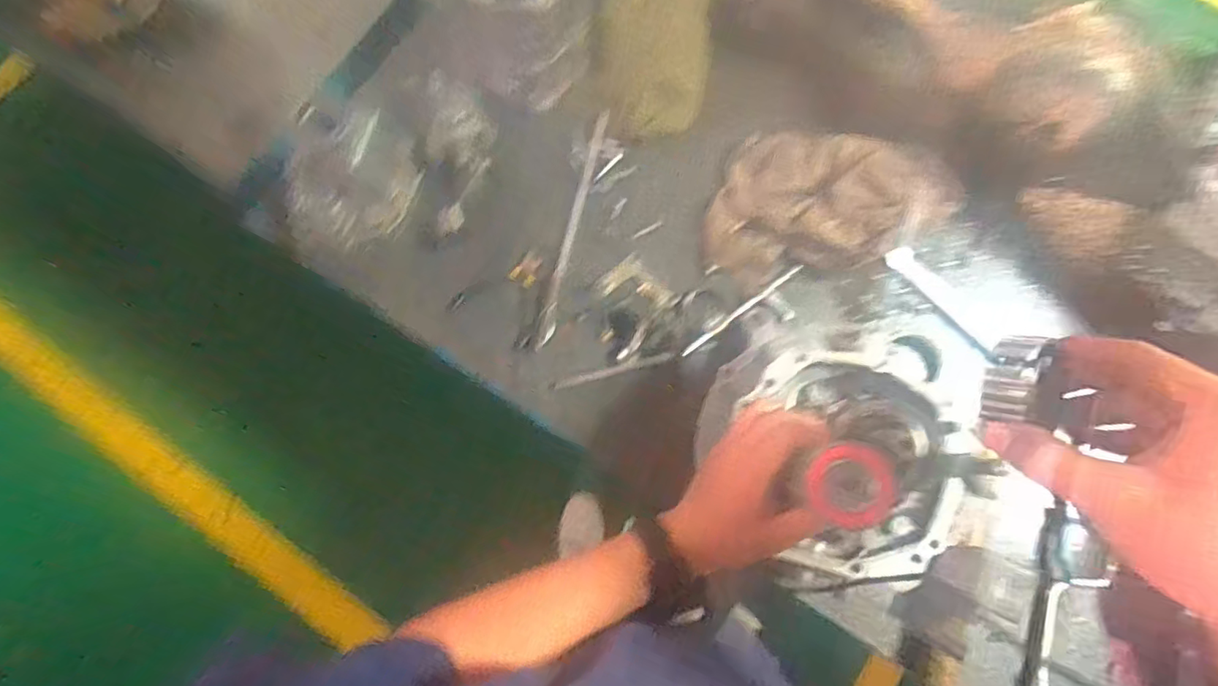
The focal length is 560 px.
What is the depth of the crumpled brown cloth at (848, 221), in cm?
79.1
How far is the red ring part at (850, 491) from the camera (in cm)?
33.5
